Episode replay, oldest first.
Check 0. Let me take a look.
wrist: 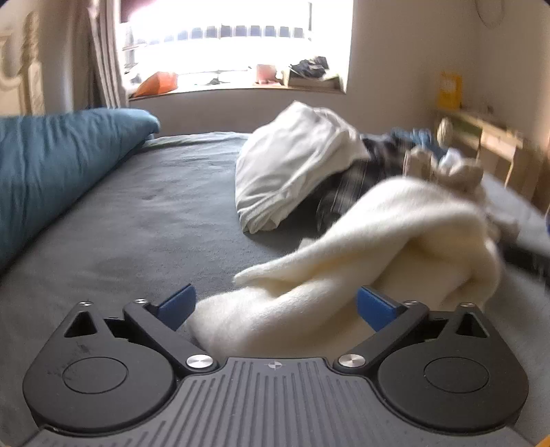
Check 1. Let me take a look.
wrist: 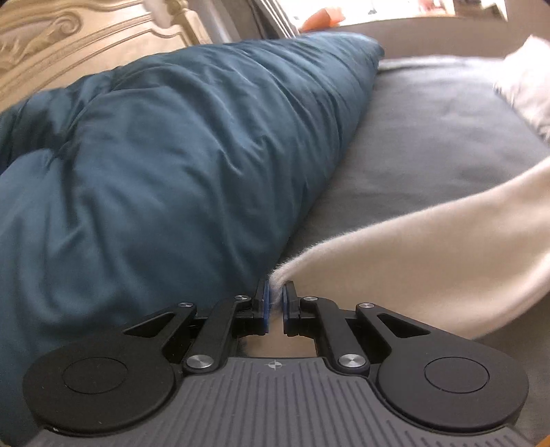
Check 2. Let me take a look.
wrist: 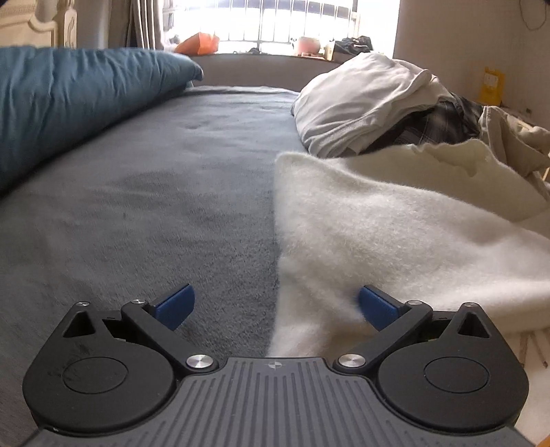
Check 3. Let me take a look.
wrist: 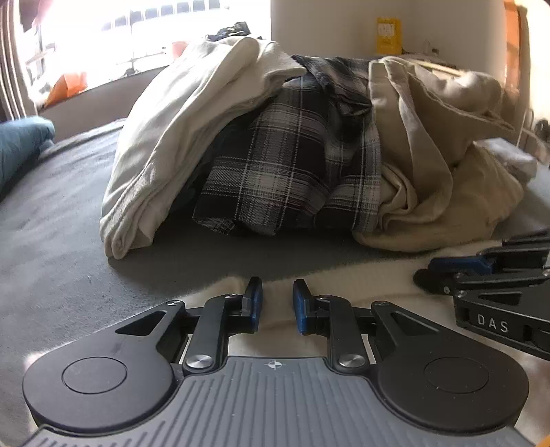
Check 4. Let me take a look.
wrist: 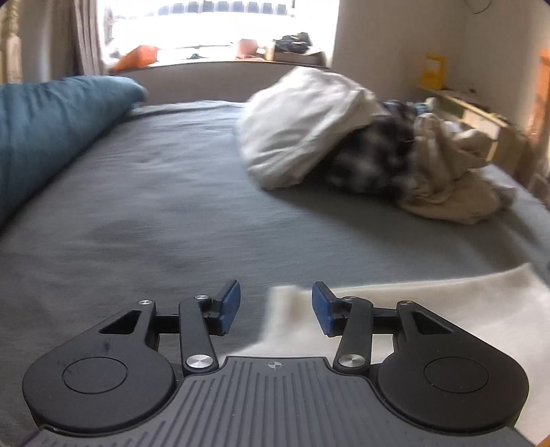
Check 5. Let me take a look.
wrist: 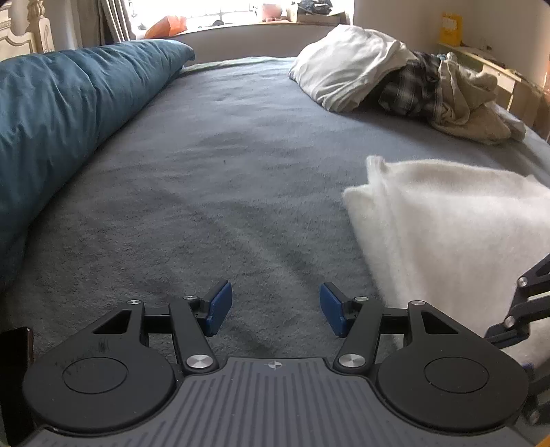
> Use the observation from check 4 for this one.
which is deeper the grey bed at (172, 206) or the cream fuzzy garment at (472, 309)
grey bed
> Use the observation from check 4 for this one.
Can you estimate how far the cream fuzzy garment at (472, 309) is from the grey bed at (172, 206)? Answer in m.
0.396
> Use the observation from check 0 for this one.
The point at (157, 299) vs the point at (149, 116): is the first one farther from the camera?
No
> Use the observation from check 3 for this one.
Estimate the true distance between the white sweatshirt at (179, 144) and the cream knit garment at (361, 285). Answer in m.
0.165
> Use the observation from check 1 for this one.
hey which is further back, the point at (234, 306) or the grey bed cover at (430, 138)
grey bed cover at (430, 138)
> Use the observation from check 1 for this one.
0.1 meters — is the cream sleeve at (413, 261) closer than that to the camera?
No
